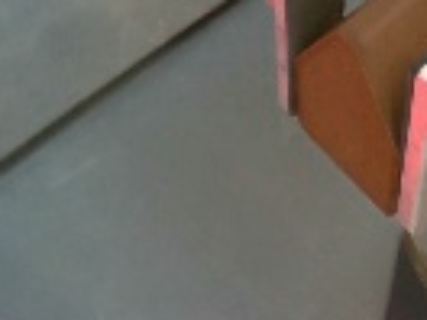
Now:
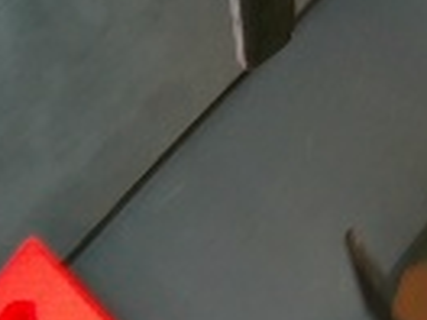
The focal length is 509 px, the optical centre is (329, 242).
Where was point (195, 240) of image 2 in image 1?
[117, 237]
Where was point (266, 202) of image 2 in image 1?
[226, 194]
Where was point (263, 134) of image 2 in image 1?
[219, 106]
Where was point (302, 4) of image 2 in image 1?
out of view
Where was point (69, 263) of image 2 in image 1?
out of view
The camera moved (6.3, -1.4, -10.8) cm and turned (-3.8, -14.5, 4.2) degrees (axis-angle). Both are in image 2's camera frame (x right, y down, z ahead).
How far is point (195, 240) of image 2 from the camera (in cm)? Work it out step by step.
In image 1: (117, 237)
Lens distortion: small
Corrected for the turn = (117, 237) rotated by (3.8, 14.5, -4.2) degrees = (255, 215)
Shift in x = 255 − 195 = 60 px
Pixels from centre = 255 − 329 = -74 px
Depth = (focal length × move right − pixels from centre × move ahead) ÷ shift = (509 × 6.3 − (-74) × (-10.8)) ÷ 60 = (3206.7 − 799.2) ÷ 60 = 2407.5 ÷ 60 = 40.1 cm
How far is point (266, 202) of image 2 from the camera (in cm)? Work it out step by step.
In image 1: (226, 194)
Lens distortion: small, but non-square pixels can throw off triangulation
Depth by eye ≈ 39.9 cm
